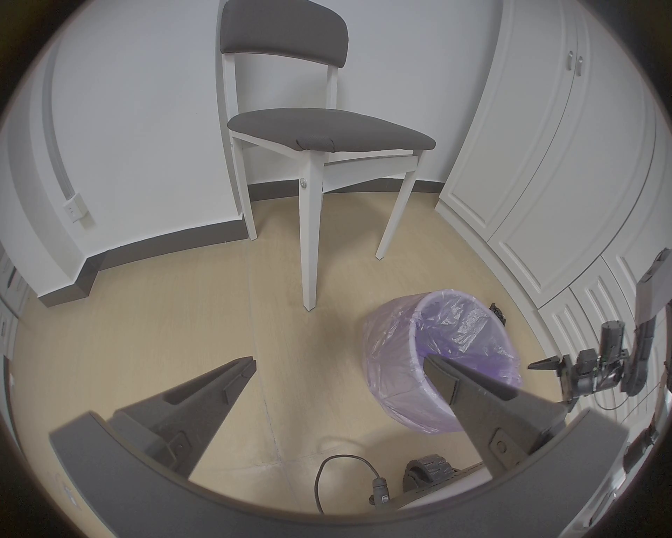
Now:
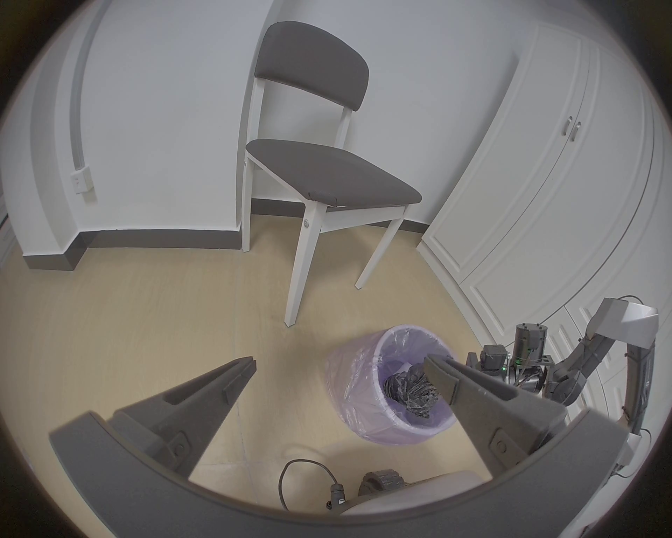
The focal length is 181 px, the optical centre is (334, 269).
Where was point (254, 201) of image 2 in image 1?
[253, 185]
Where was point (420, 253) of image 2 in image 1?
[440, 213]
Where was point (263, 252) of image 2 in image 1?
[272, 237]
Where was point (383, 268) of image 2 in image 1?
[403, 233]
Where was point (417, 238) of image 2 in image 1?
[434, 198]
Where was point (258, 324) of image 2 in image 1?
[276, 313]
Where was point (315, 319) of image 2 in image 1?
[337, 298]
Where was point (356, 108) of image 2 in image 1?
[341, 65]
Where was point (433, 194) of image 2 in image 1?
[445, 147]
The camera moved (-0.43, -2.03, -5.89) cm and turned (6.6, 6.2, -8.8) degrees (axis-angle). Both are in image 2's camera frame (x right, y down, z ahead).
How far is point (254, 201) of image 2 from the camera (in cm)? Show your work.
In image 1: (253, 185)
Lens distortion: too large to triangulate
Estimated depth: about 82.8 cm
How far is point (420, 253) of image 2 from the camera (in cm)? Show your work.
In image 1: (440, 213)
Lens distortion: too large to triangulate
Estimated depth: about 113.1 cm
